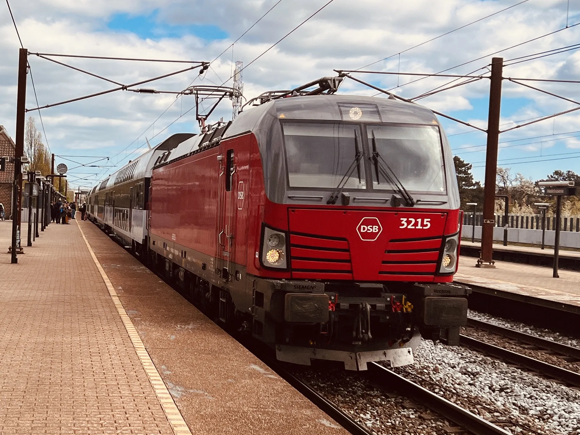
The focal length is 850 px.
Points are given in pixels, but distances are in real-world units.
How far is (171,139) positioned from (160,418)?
55.7 ft

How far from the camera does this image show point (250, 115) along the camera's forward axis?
1084cm

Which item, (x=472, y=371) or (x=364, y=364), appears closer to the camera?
(x=364, y=364)

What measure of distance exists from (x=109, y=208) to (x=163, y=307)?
971 inches

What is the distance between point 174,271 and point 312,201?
9.56 meters

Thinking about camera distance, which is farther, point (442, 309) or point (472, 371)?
point (472, 371)

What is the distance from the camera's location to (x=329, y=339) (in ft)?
30.9

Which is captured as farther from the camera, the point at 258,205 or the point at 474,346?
the point at 474,346

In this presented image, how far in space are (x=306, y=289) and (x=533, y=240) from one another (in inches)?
1521

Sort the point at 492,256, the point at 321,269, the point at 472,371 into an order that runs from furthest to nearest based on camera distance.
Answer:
the point at 492,256
the point at 472,371
the point at 321,269

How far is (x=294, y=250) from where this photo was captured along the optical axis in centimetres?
910

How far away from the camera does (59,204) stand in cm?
6293

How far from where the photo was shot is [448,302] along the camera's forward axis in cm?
929

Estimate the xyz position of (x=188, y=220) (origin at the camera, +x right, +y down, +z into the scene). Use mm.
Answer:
(-1764, 45, 14579)

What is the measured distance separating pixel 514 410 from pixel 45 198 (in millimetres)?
43596

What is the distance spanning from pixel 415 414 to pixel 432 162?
2856 mm

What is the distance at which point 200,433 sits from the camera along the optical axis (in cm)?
635

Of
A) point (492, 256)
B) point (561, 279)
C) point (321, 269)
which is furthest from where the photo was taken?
point (492, 256)

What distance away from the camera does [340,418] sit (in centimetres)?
788

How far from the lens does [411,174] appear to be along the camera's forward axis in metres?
9.72

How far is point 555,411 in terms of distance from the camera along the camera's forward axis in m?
9.54

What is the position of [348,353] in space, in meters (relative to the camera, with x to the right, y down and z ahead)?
(0.62, 1.49, 9.47)

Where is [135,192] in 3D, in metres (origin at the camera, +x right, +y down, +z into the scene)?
(-4.72, -0.77, 25.59)
